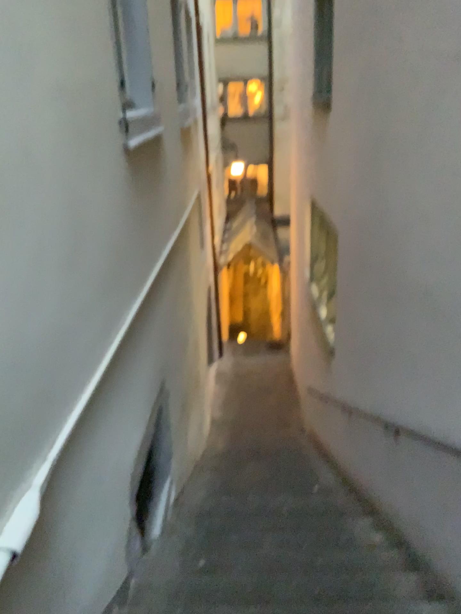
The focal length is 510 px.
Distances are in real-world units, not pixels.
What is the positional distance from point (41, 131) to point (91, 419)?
1.23 metres

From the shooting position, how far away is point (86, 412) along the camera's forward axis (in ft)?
7.29

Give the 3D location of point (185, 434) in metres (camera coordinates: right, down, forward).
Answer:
(-0.44, 1.31, 5.00)

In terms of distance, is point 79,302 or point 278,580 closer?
point 79,302

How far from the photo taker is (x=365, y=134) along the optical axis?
12.3ft

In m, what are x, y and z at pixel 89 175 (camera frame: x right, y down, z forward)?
(-0.64, -0.57, 2.32)

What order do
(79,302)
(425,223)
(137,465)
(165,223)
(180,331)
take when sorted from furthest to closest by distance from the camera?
(180,331) → (165,223) → (137,465) → (425,223) → (79,302)

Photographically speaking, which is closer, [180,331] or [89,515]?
[89,515]

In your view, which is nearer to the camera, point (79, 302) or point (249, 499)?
point (79, 302)

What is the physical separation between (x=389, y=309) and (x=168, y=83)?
3.03 meters

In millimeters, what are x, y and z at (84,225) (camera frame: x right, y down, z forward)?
(-640, -329, 2240)

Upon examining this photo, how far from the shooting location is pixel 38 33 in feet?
5.82

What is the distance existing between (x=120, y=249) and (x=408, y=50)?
190 centimetres

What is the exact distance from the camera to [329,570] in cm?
294

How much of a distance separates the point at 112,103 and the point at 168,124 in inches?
75.1

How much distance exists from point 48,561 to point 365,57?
12.1ft

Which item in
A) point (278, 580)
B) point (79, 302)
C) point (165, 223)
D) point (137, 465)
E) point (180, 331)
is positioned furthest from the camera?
point (180, 331)

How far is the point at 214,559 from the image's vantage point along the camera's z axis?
3.18 m

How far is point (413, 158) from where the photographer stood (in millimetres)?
2727

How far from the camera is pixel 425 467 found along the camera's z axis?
270cm

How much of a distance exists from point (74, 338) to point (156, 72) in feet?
10.4

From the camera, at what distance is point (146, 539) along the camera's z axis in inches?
141

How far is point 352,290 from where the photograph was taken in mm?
4375
